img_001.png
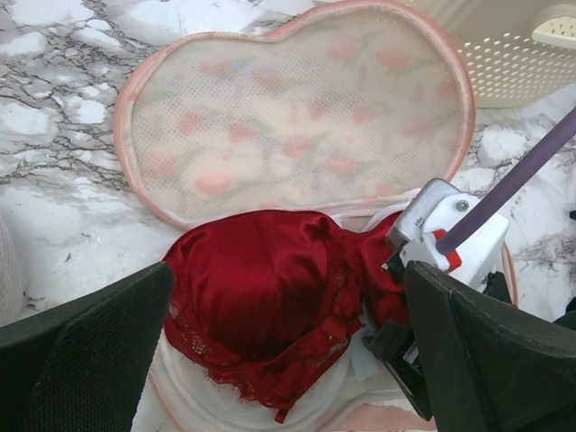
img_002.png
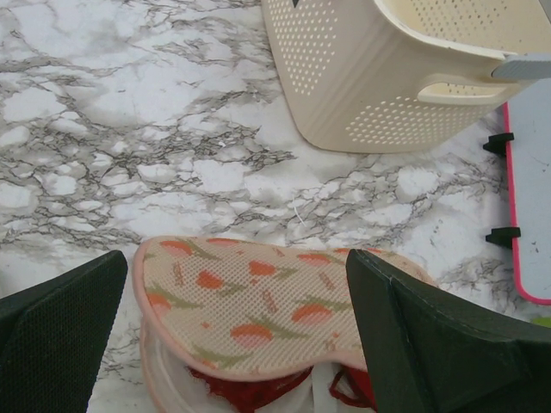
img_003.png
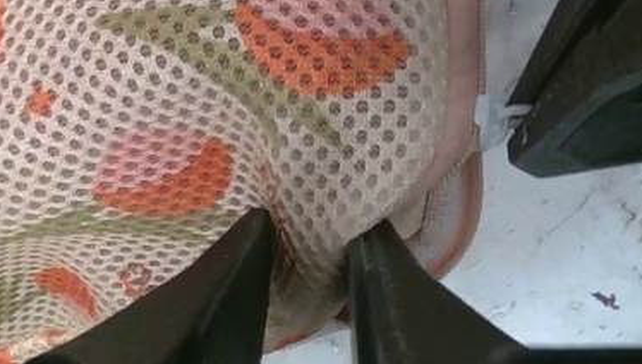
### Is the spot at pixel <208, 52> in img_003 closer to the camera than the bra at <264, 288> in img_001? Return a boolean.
true

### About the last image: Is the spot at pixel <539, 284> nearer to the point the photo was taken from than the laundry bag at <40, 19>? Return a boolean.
false

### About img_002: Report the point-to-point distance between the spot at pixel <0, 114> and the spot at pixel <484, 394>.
17.5 inches

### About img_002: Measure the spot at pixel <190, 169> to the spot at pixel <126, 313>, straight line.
6.4 inches

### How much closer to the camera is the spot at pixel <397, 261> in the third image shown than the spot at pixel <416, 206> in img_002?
14.9 inches

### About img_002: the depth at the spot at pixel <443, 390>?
3.1 inches

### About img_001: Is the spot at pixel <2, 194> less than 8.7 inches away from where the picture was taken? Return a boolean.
false

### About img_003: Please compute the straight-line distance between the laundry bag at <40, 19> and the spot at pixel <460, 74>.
3.1 inches

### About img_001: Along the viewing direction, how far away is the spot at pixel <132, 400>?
4.5 inches

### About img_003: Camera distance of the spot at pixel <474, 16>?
5.3 inches

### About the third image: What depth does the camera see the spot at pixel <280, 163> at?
5.1 inches

